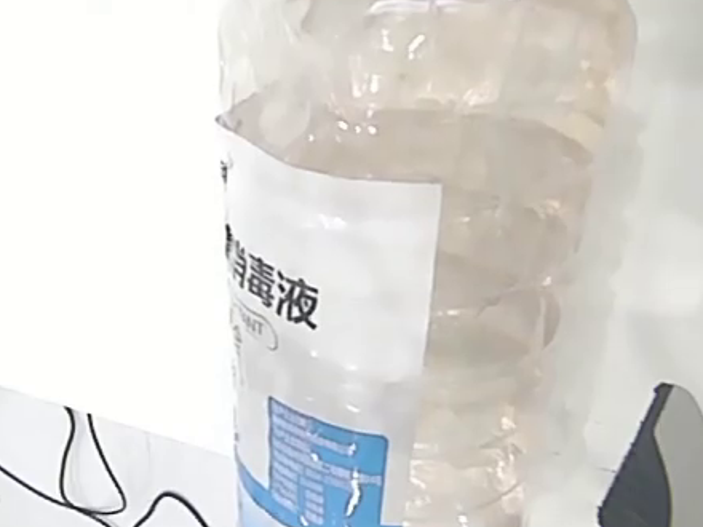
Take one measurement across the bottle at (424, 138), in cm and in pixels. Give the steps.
True size ≈ 5.5 cm
Edge pixels: (223, 96), (590, 173)
Apparent size = √((590 − 223)² + (173 − 96)²) = 375 px
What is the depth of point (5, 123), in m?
0.21
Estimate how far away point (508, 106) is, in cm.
9.9
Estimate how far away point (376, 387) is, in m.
0.12
